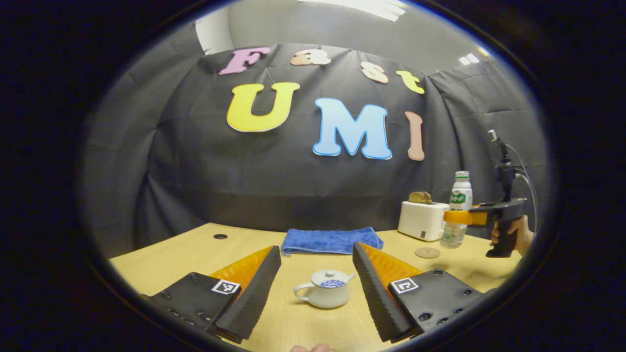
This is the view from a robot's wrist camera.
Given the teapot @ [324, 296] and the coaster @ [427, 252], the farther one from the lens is the coaster.
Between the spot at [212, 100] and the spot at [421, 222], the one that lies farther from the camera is the spot at [212, 100].
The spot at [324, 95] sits 28.3 inches from the camera.
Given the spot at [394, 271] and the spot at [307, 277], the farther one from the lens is the spot at [307, 277].
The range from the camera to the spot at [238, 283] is 2.7 inches.
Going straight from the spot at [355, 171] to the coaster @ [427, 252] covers 19.9 inches.
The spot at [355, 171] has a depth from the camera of 27.3 inches.
